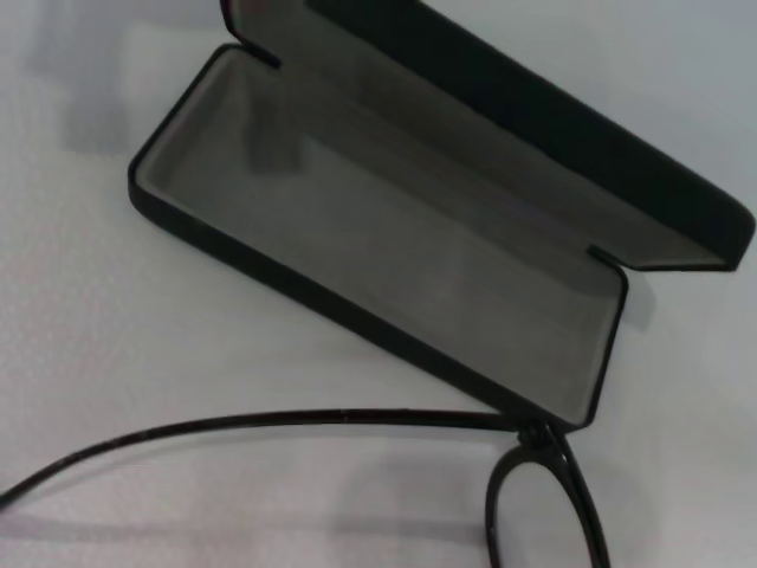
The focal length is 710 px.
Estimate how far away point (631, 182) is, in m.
0.21
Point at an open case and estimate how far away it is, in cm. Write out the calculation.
Pixel: (390, 272)
Opposite edges: (204, 66), (624, 298)
Apparent size = √((624 - 204)² + (298 - 66)²) = 480 px
Physical size ≈ 18.3 cm
Distance from the camera = focal length × physical size / apparent size = 710 × 18.3 / 480 = 27.1 cm
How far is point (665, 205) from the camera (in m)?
0.21
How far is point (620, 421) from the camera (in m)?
0.28
